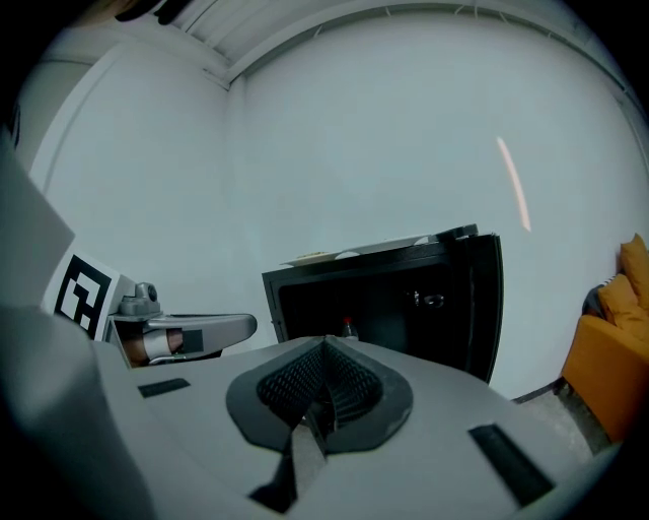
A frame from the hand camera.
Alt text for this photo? A fisheye view over a pale gripper facing an open black cabinet against a plain wall.
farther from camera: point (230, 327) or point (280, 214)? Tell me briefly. Probably point (280, 214).
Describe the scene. A pale gripper with dark, textured fingers points towards a black, box-like cabinet that holds a red-topped object. Behind it is a plain, light wall with a thin streak of light on it. Part of a seat with cushions is visible on the right, and a black-and-white square marker is on the left.
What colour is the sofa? Orange
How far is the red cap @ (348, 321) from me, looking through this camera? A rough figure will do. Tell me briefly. Maybe 53 centimetres.
